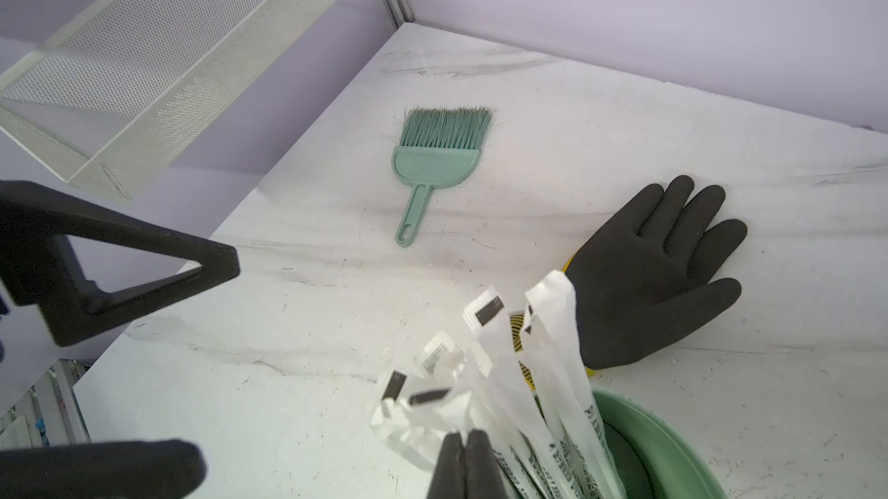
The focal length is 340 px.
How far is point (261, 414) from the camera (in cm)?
35.8
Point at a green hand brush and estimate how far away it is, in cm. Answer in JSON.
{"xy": [436, 155], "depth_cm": 43.7}
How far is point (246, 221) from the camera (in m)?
0.490
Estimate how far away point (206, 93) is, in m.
0.341
